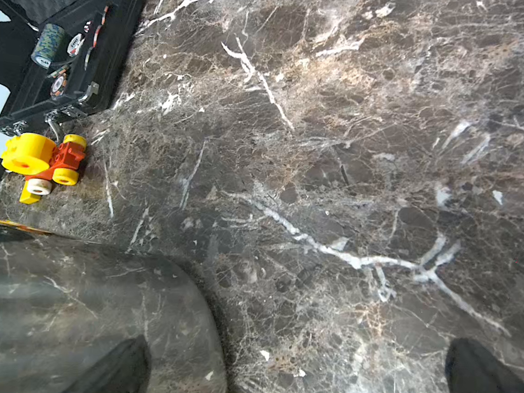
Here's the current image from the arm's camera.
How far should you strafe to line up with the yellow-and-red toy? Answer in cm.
Left by 32.4 cm
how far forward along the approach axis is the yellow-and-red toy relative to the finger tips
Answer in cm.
29.5 cm
